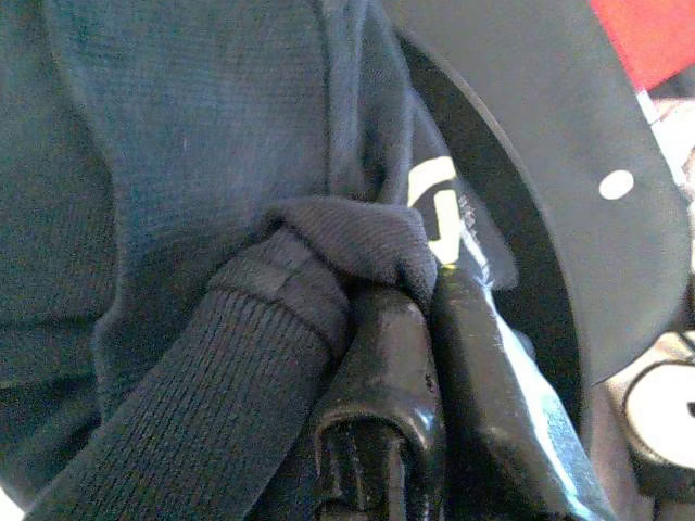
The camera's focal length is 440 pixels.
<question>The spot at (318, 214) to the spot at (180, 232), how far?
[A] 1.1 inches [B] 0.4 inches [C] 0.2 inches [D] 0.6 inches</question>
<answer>A</answer>
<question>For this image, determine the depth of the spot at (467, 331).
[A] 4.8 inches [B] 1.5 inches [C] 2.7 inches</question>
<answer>C</answer>
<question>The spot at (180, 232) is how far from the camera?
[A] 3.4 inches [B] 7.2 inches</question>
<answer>A</answer>
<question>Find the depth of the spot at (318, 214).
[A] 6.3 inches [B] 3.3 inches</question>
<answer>B</answer>
